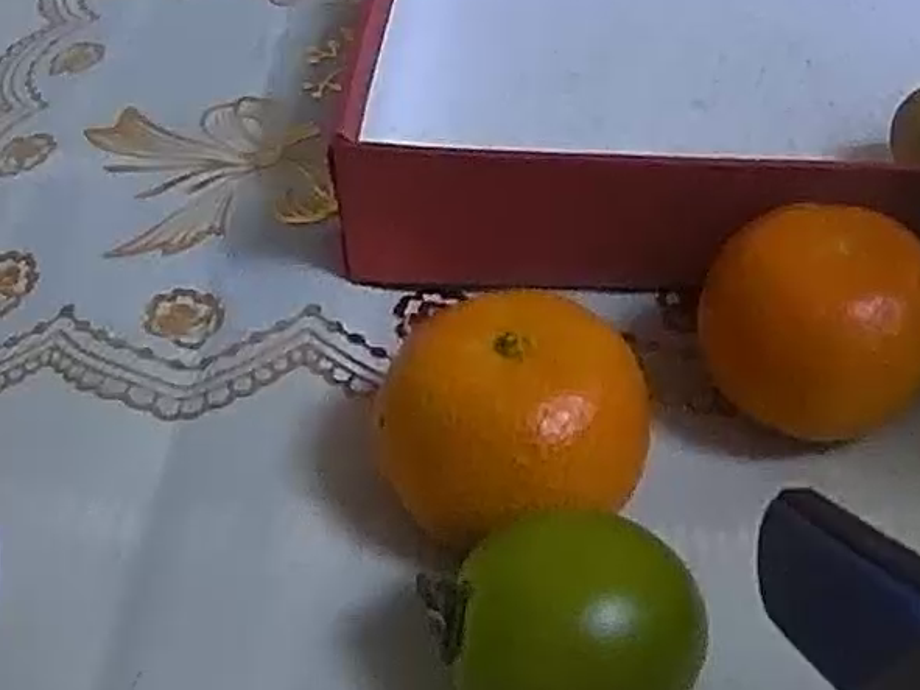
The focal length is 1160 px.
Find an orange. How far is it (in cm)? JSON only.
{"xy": [509, 407], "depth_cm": 16.5}
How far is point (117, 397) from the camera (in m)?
0.213
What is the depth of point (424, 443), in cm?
16.8
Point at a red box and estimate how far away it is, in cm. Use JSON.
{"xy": [623, 47], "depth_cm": 30.7}
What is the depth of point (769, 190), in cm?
20.5
